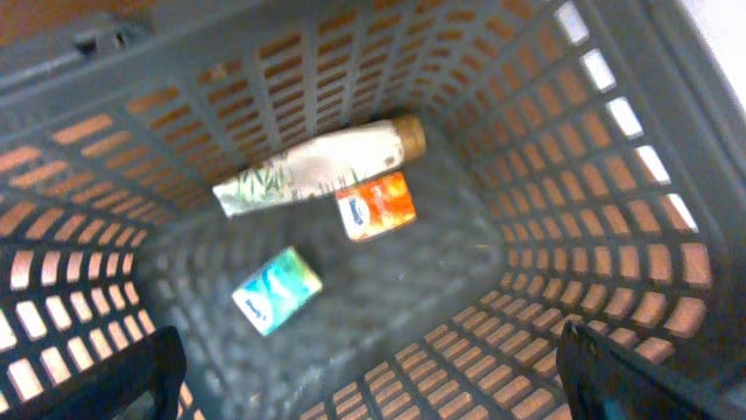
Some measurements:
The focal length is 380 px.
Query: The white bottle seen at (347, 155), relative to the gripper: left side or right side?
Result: left
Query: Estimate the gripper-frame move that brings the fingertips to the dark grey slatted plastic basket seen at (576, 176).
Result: right 160 mm / down 35 mm / forward 210 mm
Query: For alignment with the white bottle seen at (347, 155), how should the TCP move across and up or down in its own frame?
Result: left 27 mm / down 43 mm
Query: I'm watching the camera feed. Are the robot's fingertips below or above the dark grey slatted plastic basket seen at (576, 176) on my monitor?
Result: below
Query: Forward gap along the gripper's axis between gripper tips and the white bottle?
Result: roughly 286 mm
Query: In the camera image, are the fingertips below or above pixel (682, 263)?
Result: below
